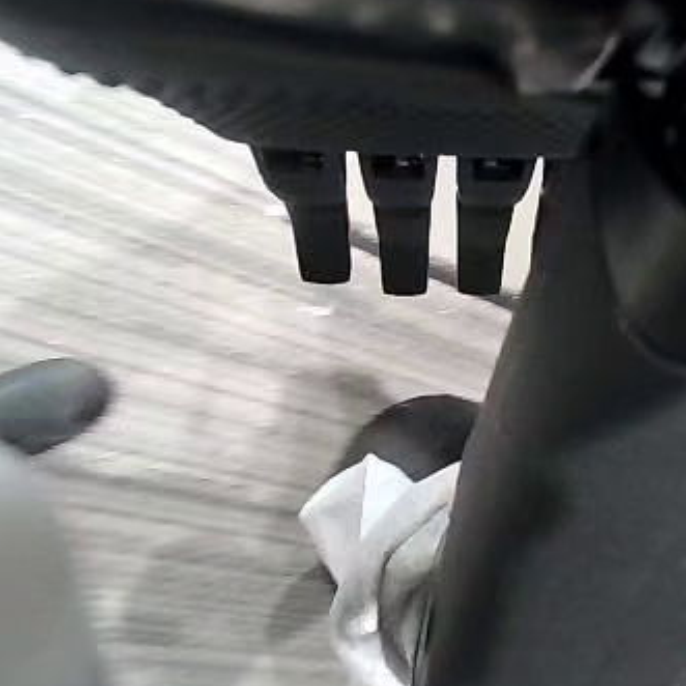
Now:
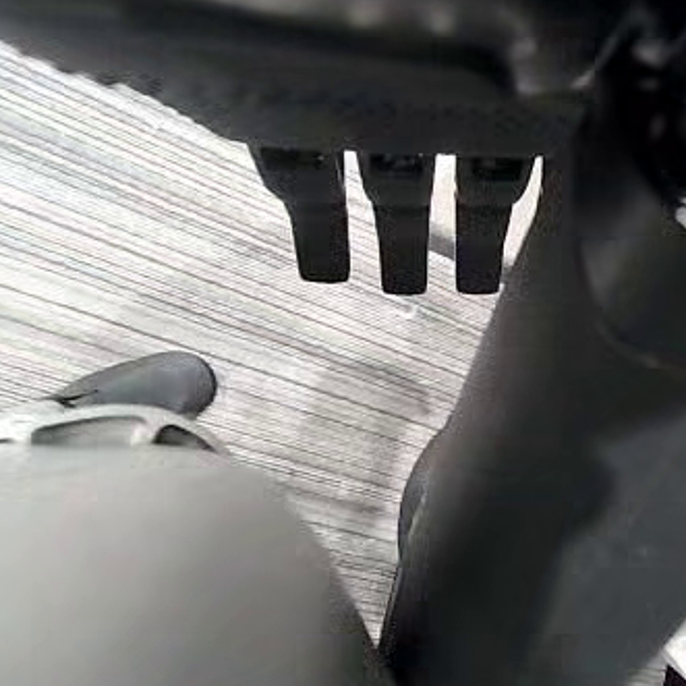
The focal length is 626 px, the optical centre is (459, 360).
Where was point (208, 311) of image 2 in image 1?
[98, 314]
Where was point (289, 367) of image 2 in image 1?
[193, 370]
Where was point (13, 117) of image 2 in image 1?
out of view
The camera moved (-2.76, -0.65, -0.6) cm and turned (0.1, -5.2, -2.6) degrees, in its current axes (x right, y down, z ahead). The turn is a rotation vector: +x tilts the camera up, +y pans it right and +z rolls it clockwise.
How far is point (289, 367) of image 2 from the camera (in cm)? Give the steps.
Match in image 1: (193, 370)
Lens distortion: small
Without the rotation = (193, 370) rotated by (-0.1, 5.2, 2.6) degrees = (258, 360)
Parallax in x = 258 - 289 = -31 px
Pixels from centre = 258 - 459 = -201 px
Depth = (focal length * move right - pixels from centre * move ahead) / parallax = (626 * (-2.76) - (-201) * (-0.6)) / (-31) = (-1727.76 - 120.6) / (-31) = -1848.36 / (-31) = 59.6 cm
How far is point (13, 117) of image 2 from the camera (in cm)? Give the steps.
Match in image 1: out of view, so can't triangulate
Depth by eye: about 50.2 cm
